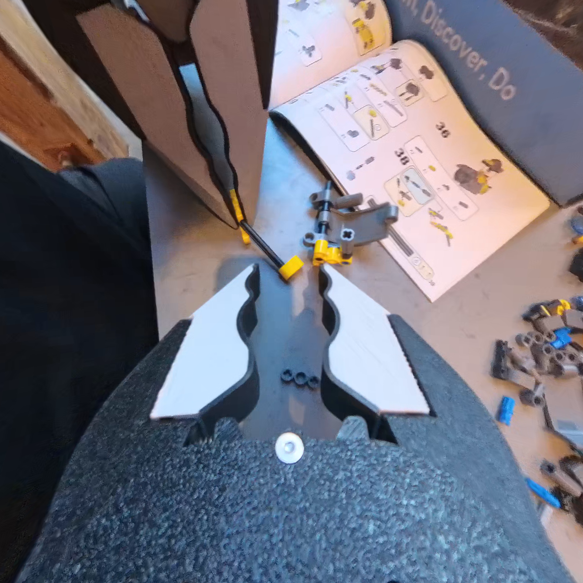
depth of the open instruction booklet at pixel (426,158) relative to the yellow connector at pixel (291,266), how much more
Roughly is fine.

3 cm

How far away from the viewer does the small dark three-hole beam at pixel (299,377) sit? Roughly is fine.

15 cm

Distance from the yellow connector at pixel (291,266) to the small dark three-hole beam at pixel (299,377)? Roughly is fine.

7 cm

